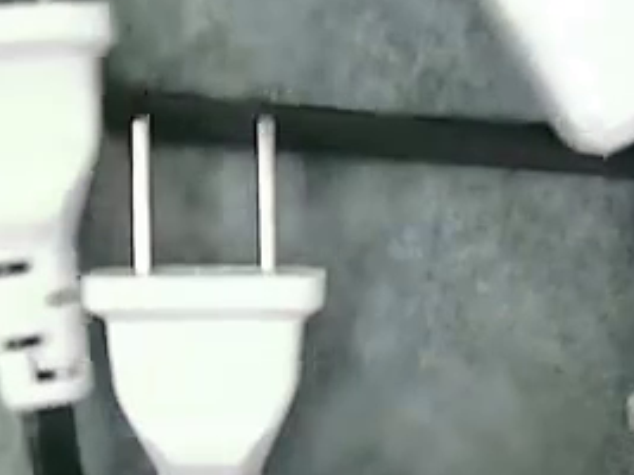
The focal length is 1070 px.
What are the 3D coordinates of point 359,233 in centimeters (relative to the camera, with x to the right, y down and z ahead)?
(0.5, 0.0, 12.6)

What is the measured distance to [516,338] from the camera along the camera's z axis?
12.9 centimetres

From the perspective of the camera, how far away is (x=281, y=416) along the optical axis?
0.357ft

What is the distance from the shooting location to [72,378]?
10.7 centimetres

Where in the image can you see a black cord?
[454,146]

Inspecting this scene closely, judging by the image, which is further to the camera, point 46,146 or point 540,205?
point 540,205

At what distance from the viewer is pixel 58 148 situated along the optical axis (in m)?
0.105

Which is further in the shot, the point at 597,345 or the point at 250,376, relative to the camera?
the point at 597,345

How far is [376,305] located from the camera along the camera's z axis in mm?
127

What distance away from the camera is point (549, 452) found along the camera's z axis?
13.1 centimetres

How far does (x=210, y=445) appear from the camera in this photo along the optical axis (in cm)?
10.8

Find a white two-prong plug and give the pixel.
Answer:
(200, 347)

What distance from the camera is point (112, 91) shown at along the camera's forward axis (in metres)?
0.120

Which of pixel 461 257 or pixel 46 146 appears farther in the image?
pixel 461 257

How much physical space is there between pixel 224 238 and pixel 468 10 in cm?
3.8

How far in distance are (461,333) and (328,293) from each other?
0.67 inches

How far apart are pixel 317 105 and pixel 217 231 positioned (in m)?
0.018

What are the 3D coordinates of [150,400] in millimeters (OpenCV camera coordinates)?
(-17, 17, 108)

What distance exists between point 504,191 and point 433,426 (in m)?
0.029
